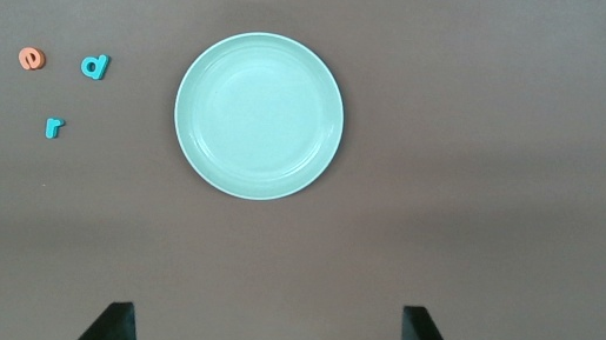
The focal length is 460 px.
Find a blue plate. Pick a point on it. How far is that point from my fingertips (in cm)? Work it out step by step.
Where the fingertips would meet: pixel (272, 315), depth ≈ 16.4 cm
Blue plate: pixel (259, 115), depth ≈ 55.9 cm
Forward = object depth − fingertip depth = 55.9 − 16.4 = 39.5 cm
Right of the fingertips ≈ -4.2 cm
Down from the fingertips ≈ -10.2 cm
Distance = √(forward² + right² + down²) = √(39.5² + (-4.2)² + (-10.2)²) = 41.0 cm
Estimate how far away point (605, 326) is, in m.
0.619
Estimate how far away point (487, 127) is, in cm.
56.9
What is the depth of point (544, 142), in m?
0.573
